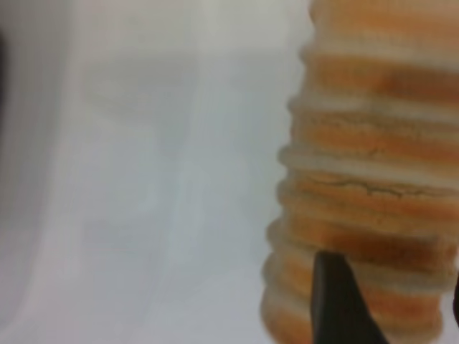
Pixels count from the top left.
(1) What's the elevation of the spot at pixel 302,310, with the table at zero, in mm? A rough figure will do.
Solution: 43
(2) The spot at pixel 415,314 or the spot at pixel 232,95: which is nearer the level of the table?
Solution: spot at pixel 232,95
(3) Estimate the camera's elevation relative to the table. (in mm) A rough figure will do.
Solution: 190
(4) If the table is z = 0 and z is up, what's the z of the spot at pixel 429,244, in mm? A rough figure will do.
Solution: 41
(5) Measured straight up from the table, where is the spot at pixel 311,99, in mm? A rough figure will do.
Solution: 34
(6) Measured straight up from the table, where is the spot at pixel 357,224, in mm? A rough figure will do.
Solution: 46
